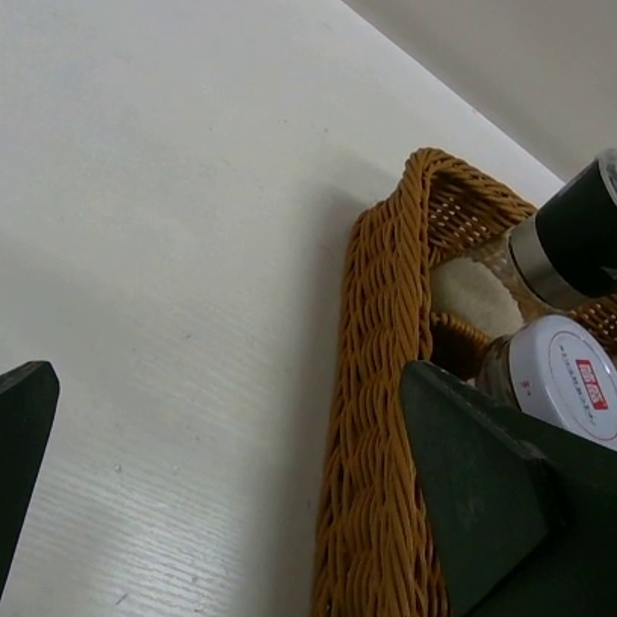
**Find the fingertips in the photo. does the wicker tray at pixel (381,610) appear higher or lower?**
Lower.

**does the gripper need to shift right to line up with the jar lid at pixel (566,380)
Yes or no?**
Yes.

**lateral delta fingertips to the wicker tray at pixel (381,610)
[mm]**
Right by 51 millimeters.

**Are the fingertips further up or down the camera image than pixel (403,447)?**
Up.

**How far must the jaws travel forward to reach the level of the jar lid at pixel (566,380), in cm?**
3.8 centimeters.

